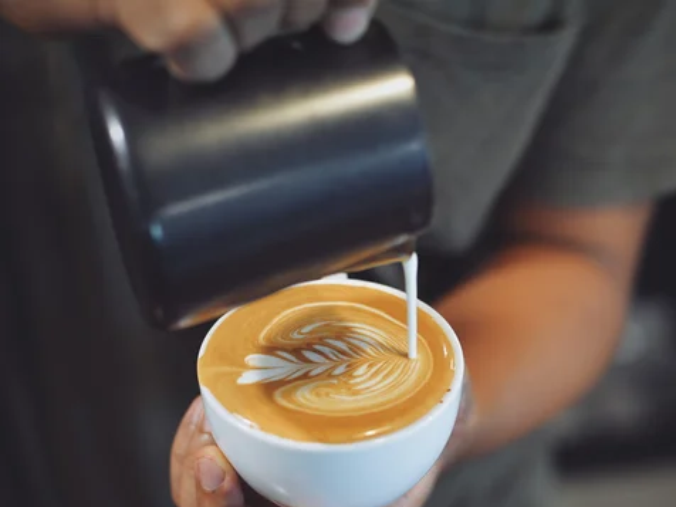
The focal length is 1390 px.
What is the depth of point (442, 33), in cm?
73.3
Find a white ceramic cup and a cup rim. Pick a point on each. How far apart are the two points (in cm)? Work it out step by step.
White ceramic cup: at (338, 463), depth ≈ 52.3 cm
Cup rim: at (364, 442), depth ≈ 52.7 cm
Gap in the image plane ≈ 1.2 cm
Depth gap = 52.7 - 52.3 = 0.4 cm
Total distance = √(gap in the image plane² + depth gap²) = √(1.2² + 0.4²) = 1.3 cm
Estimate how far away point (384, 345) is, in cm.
58.5
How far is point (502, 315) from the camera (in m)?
0.79
